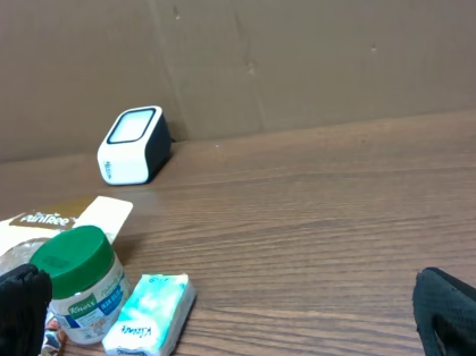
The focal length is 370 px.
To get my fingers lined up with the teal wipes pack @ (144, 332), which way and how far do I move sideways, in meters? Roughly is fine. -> 0.07 left
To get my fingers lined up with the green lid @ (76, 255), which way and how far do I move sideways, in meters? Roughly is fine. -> 0.14 left
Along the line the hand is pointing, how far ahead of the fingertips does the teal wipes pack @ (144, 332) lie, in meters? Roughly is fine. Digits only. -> 0.13
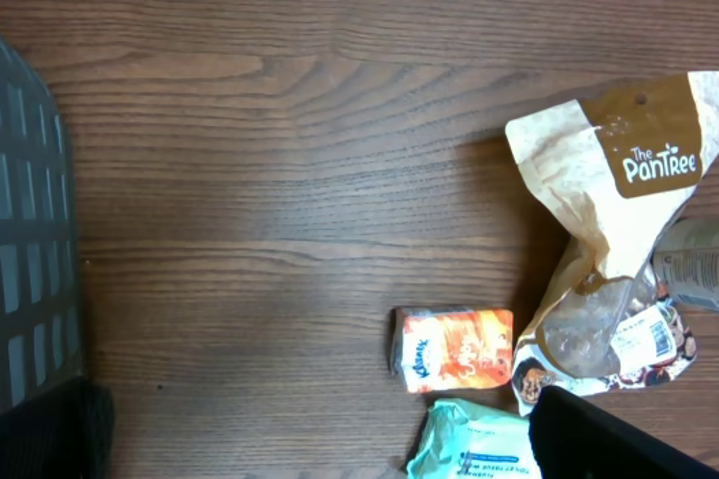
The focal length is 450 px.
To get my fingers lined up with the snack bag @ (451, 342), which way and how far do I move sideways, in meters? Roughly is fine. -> 0.09 right
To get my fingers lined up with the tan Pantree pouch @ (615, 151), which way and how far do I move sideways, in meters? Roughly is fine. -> 0.17 right
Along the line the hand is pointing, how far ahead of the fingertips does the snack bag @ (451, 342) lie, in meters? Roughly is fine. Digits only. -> 0.16
